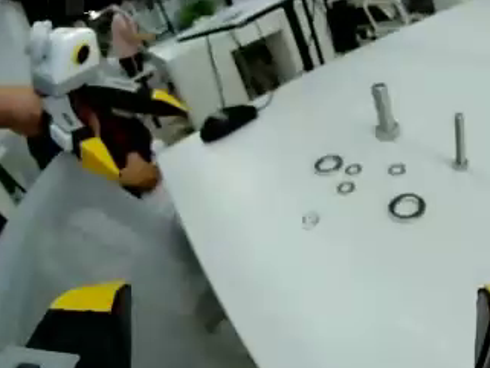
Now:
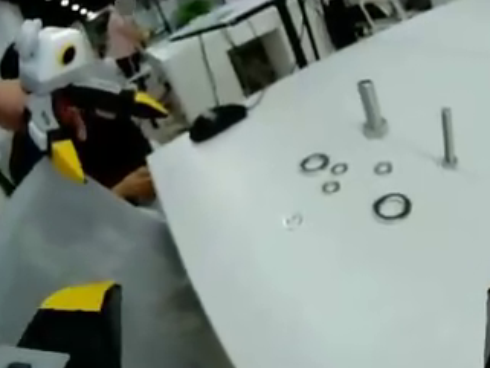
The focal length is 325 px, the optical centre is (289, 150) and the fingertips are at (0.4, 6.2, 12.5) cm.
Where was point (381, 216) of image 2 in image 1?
[396, 216]
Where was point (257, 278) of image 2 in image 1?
[275, 275]
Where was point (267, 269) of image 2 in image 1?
[285, 266]
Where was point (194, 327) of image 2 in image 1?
[209, 325]
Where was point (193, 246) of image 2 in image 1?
[208, 245]
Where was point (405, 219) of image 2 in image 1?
[419, 218]
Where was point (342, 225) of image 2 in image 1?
[357, 225]
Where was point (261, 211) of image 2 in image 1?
[276, 211]
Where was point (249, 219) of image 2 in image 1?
[265, 218]
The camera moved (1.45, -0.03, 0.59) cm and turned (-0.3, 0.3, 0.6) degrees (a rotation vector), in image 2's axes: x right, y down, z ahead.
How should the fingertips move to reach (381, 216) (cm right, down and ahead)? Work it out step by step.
Same point in image 1: (396, 216)
Lens distortion: too large to triangulate
Depth by eye ≈ 26.6 cm
Right of the camera ≈ 7.8 cm
Down from the camera ≈ 5.7 cm
From the fingertips = (right, down, depth) - fingertips = (7.8, 5.7, 26.6) - (0.4, 6.2, 12.5) = (7.4, -0.5, 14.1) cm
Between the fingers? no
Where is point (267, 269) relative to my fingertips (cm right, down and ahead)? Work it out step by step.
Same point in image 1: (285, 266)
Lens distortion: small
With the camera's turn undone = (285, 266) rotated by (0.3, -0.3, -0.6) degrees = (285, 264)
Shift in x = 285 - 267 = 18 px
Pixels from centre = 285 - 289 = -4 px
Depth = (focal length · move right - pixels from centre · move ahead) / shift = (325 · 1.45 - (-4) · 0.59) / 18 = (471.25 - (-2.36)) / 18 = 473.61 / 18 = 26.3 cm
Right of the camera ≈ -1.9 cm
Down from the camera ≈ 10.1 cm
From the fingertips = (right, down, depth) - fingertips = (-1.9, 10.1, 26.3) - (0.4, 6.2, 12.5) = (-2.3, 3.9, 13.8) cm
Between the fingers? no
